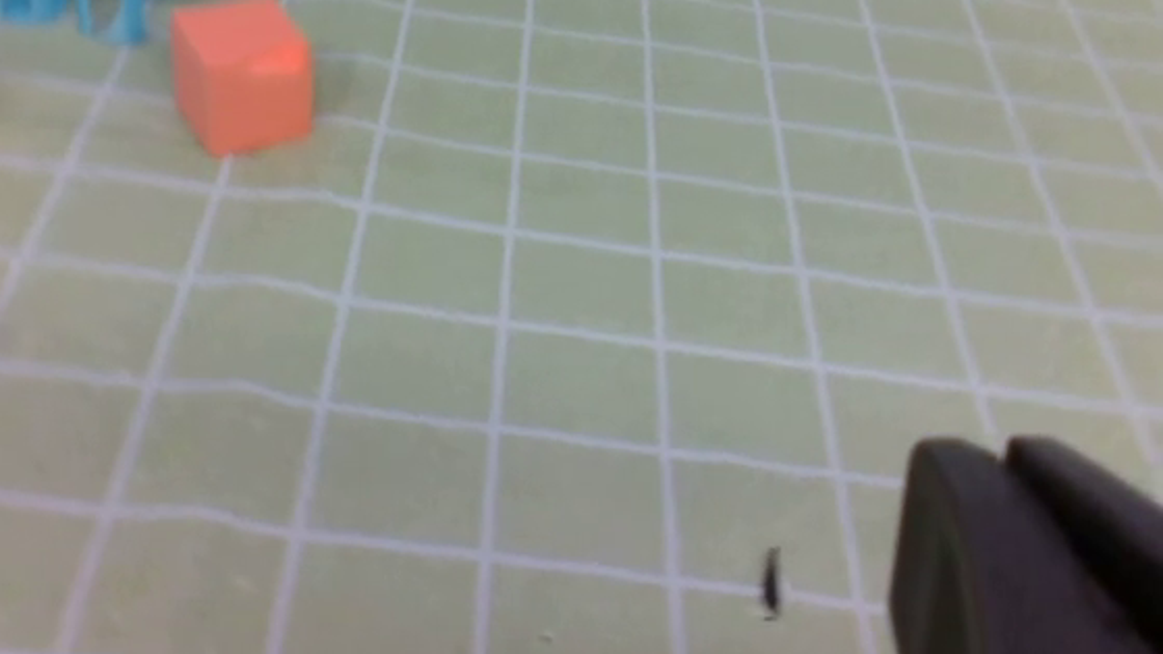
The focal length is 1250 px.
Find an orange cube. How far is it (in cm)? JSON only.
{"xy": [241, 57], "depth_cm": 38.8}
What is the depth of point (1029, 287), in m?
0.414
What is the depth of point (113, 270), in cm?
36.6
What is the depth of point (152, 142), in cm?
40.8
